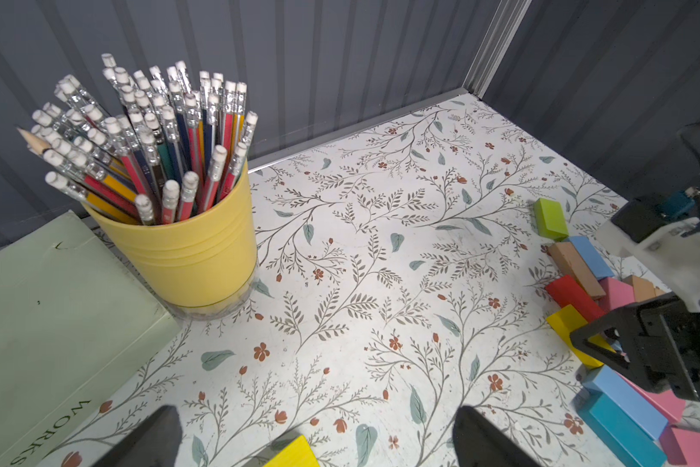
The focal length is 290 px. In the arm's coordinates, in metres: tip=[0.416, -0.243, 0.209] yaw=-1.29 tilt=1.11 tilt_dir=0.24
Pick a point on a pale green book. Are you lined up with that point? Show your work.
Pale green book: pixel (28, 337)
Going straight down, the gripper lands at: (298, 456)
Offset right in the image ≈ -0.236 m
Offset up in the image ≈ 0.079 m
Image right, in the arm's axes = (cos(yaw), sin(yaw)) = (cos(-1.29), sin(-1.29)) = (0.277, -0.961)
Image up, in the arm's axes = (-sin(yaw), cos(yaw)) = (0.961, 0.277)
Move = offset right · image right + offset up · image up = -0.236 · (0.277, -0.961) + 0.079 · (0.961, 0.277) = (0.011, 0.249) m
New position = tip + move = (0.416, -0.243) + (0.011, 0.249) = (0.427, 0.006) m
Distance to move = √(0.011² + 0.249²) = 0.249 m
Lined up (within 0.02 m)? 0.249 ≥ 0.02, so no
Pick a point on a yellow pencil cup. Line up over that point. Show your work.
Yellow pencil cup: pixel (194, 257)
Going straight down, the gripper lands at: (298, 456)
Offset right in the image ≈ -0.083 m
Offset up in the image ≈ 0.108 m
Image right, in the arm's axes = (cos(yaw), sin(yaw)) = (cos(-1.29), sin(-1.29)) = (0.277, -0.961)
Image up, in the arm's axes = (-sin(yaw), cos(yaw)) = (0.961, 0.277)
Move = offset right · image right + offset up · image up = -0.083 · (0.277, -0.961) + 0.108 · (0.961, 0.277) = (0.081, 0.110) m
New position = tip + move = (0.416, -0.243) + (0.081, 0.110) = (0.497, -0.133) m
Distance to move = √(0.081² + 0.110²) = 0.137 m
Lined up before moving (within 0.02 m)? 0.137 ≥ 0.02, so no
